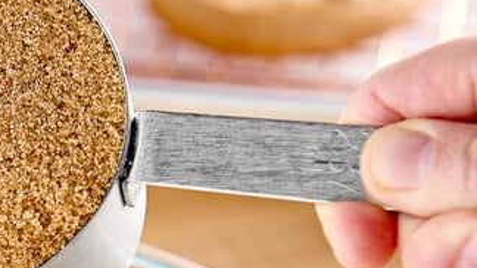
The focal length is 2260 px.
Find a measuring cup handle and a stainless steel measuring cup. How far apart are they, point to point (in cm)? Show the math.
Measuring cup handle: pixel (248, 156), depth ≈ 45.1 cm
Stainless steel measuring cup: pixel (93, 249), depth ≈ 46.4 cm
Gap across the image ≈ 3.6 cm
Depth gap = 46.4 - 45.1 = 1.3 cm
Straight-line distance = √(gap across the image² + depth gap²) = √(3.6² + 1.3²) = 3.8 cm
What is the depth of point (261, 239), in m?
0.675
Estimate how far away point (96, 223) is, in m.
0.458
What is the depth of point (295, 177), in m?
0.449
